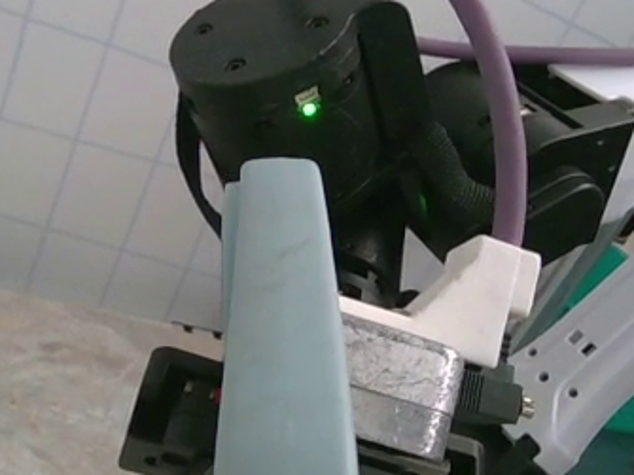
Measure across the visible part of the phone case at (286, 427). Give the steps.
True size ≈ 1.3 cm
Endpoints: (218, 427), (354, 427)
Size in the image = 354 − 218 = 136 px
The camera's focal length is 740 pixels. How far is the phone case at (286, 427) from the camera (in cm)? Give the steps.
Distance = focal length × true size ÷ size in the image = 740 × 1.3 ÷ 136 = 7.1 cm
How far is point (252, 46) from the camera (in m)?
0.217
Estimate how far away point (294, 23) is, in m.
0.220
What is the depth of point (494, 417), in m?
0.152
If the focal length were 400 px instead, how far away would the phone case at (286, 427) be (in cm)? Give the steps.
Distance = focal length × true size ÷ size in the image = 400 × 1.3 ÷ 136 = 3.8 cm
